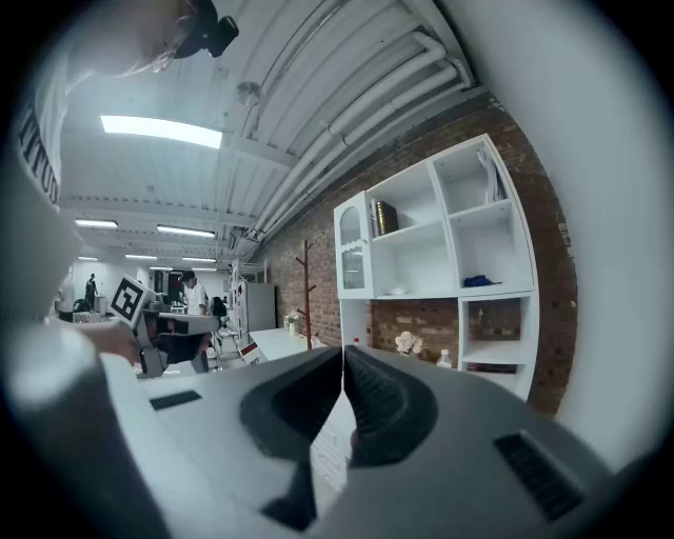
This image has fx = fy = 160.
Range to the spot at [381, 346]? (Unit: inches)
Roughly 44.1in
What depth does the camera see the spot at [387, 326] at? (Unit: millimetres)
Roughly 1101mm
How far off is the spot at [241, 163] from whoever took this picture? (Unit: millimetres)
Roughly 1664mm
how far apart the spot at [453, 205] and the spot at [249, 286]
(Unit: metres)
Roughly 2.848m
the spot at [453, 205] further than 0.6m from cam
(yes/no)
Yes
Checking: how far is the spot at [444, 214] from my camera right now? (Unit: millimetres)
Roughly 579mm
